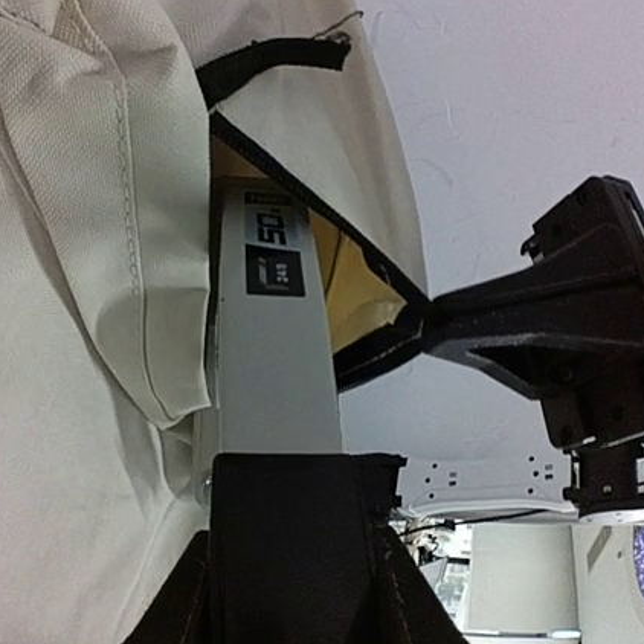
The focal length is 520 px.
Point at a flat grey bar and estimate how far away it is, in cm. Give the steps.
Position in the image: (270, 368)
Edge pixels: (215, 320), (327, 315)
Size in pixels = sqrt((327 - 215)**2 + (320 - 315)**2) = 112 px
Actual size ~ 2.4 cm
Depth = focal length * actual size / size in pixels = 520 * 2.4 / 112 = 11.1 cm
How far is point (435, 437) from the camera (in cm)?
76.9
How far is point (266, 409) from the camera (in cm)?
9.9
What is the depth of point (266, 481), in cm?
8.2
